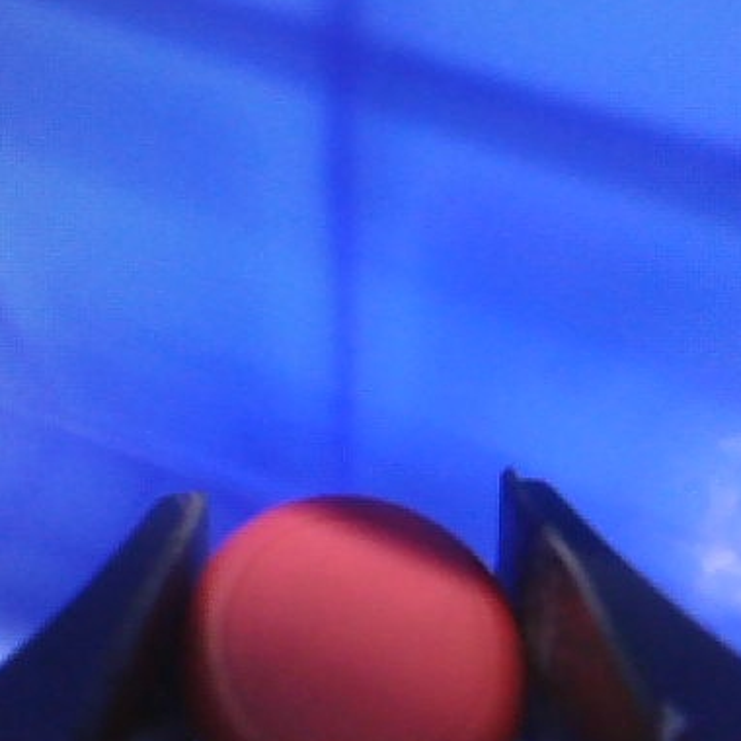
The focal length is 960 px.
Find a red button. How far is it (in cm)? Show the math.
Pixel: (355, 662)
Opposite edges: (192, 643), (519, 643)
Span in pixels = 519 - 192 = 327 px
Physical span: about 3.3 cm
Depth = focal length * physical span / span in pixels = 960 * 3.3 / 327 = 9.7 cm
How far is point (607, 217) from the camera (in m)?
0.09
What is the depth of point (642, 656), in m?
0.08
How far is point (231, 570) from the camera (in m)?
0.10
